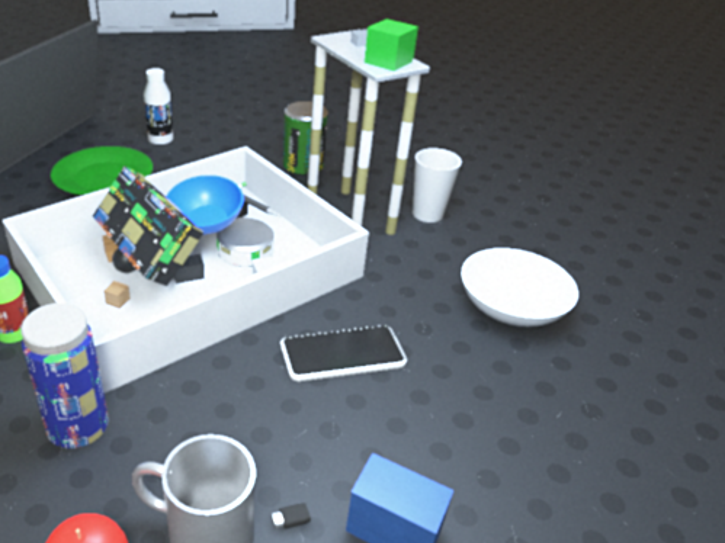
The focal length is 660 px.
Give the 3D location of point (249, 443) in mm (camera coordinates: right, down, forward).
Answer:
(-121, 183, 697)

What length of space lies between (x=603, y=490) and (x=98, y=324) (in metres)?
0.598

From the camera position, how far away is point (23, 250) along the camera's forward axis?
794mm

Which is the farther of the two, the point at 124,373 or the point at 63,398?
the point at 124,373

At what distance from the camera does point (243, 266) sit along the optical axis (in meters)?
0.925

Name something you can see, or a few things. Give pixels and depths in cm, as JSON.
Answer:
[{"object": "can", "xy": [244, 241], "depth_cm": 92.1}, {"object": "block", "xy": [398, 511], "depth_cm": 58.9}, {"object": "mug", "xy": [205, 487], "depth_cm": 62.3}]

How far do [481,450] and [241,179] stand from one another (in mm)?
592

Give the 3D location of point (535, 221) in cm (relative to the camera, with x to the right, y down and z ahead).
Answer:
(26.9, -8.0, 111.0)

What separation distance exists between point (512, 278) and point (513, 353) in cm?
14.1

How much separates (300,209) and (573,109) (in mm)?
765

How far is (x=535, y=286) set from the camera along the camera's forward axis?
37.51 inches

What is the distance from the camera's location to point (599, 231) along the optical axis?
3.619ft

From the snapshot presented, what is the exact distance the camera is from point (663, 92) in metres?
1.601

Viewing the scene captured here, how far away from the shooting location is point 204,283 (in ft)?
2.928

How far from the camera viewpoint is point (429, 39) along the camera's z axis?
1.794m

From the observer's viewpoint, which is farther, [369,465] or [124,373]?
[124,373]

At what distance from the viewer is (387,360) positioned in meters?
0.809
